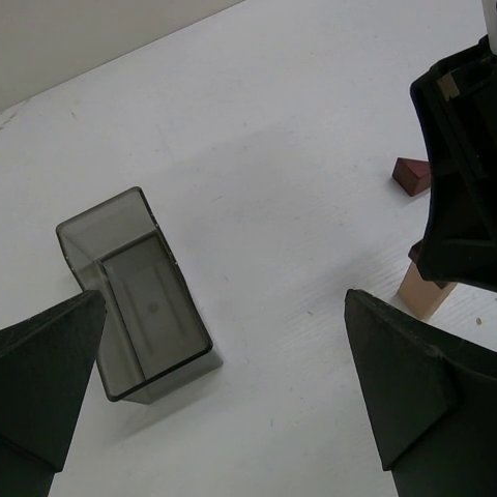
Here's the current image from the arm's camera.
Query: To approach the small dark reddish-brown block seen at column 412, row 173 from its side facing toward the gripper, should you come in from the right or left, in the camera's view?
Result: Left
Query: Which way should a virtual pan shift the view, left or right, so that the dark translucent rectangular bin seen at column 156, row 346 drifts toward the edge?
Result: Right
